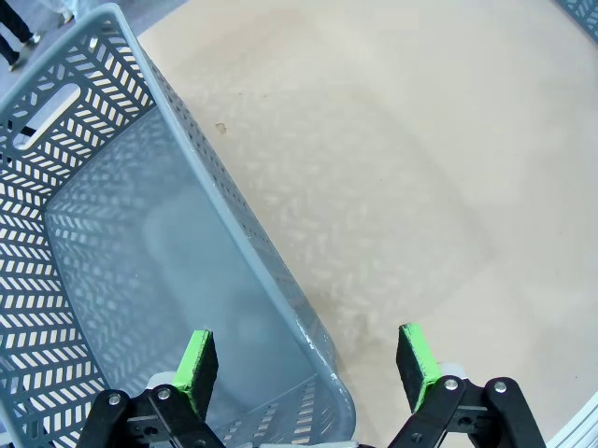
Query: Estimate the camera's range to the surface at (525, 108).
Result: 9.7 in
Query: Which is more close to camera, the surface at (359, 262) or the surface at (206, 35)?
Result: The surface at (359, 262)
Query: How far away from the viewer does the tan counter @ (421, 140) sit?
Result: 10.0 in
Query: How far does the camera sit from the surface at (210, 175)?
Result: 5.5 in
